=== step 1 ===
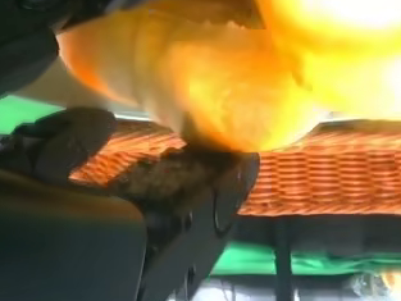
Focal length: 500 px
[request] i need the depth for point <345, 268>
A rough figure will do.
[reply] 89 cm.
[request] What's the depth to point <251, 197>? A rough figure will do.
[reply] I'd say 42 cm.
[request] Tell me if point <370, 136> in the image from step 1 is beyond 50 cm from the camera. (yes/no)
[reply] No
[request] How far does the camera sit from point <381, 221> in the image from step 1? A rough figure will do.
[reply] I'd say 82 cm.
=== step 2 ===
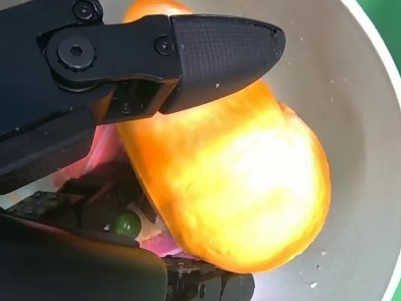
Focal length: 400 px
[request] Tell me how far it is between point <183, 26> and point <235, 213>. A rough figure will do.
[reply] I'd say 6 cm.
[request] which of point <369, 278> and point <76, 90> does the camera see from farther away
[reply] Point <369, 278> is farther.
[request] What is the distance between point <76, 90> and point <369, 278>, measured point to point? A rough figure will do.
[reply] Straight line: 15 cm.
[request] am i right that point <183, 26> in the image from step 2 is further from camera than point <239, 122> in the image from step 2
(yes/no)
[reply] No
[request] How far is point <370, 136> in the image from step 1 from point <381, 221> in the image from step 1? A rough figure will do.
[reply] That's roughly 63 cm.
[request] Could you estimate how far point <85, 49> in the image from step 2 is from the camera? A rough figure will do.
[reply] It's roughly 7 cm from the lens.
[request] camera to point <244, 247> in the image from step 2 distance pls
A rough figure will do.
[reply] Point <244, 247> in the image from step 2 sits about 13 cm away.
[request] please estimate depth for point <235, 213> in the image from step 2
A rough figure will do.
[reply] 13 cm, roughly.
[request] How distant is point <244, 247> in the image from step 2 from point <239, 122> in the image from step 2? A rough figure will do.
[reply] 4 cm or so.
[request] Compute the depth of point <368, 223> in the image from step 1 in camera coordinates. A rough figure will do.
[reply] Roughly 83 cm.
